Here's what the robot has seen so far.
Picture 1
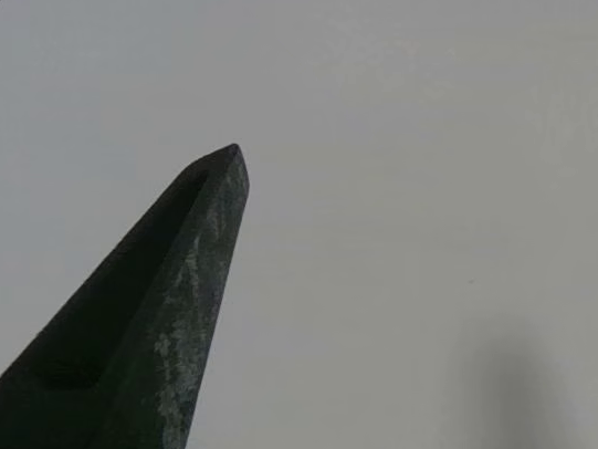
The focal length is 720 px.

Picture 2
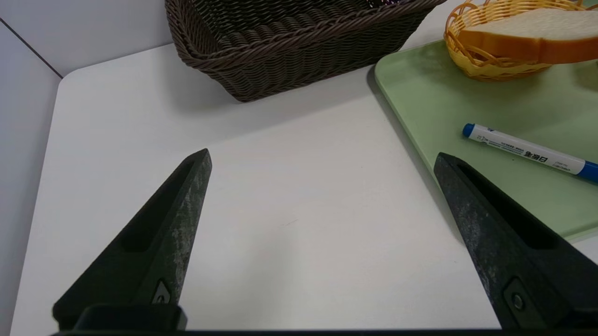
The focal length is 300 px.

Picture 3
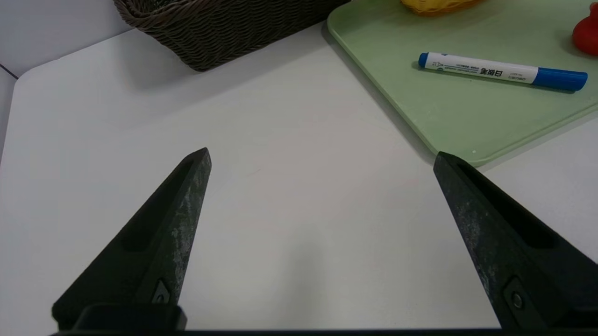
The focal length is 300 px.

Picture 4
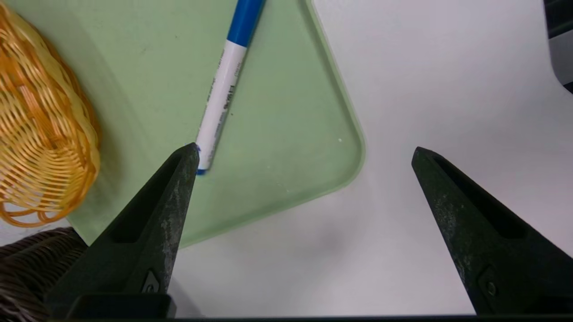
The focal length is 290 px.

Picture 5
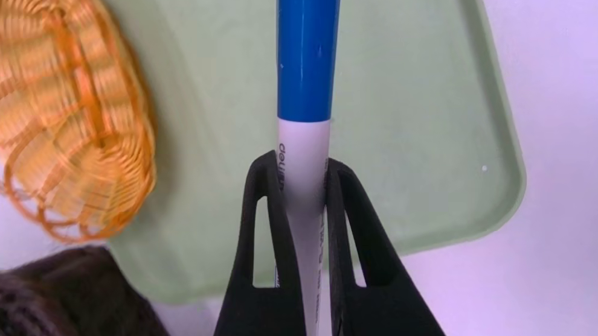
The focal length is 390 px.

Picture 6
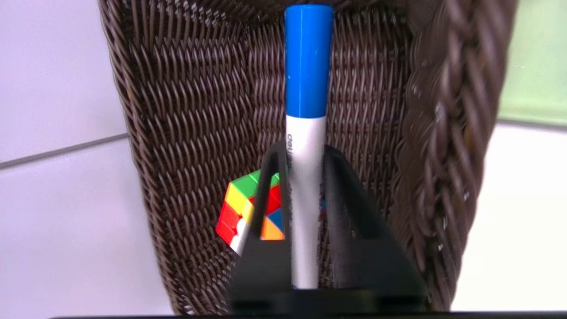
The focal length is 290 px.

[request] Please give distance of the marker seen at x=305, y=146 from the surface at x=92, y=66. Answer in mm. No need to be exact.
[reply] about 149 mm
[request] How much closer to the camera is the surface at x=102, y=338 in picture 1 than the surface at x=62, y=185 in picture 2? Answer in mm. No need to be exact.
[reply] 263 mm
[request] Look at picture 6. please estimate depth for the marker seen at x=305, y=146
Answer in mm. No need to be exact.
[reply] about 114 mm
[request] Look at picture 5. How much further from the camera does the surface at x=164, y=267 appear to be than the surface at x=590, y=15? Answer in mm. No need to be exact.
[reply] about 90 mm
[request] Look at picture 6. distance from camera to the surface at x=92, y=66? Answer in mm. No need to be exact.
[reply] about 173 mm
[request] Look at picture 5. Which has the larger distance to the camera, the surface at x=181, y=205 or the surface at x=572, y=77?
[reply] the surface at x=181, y=205
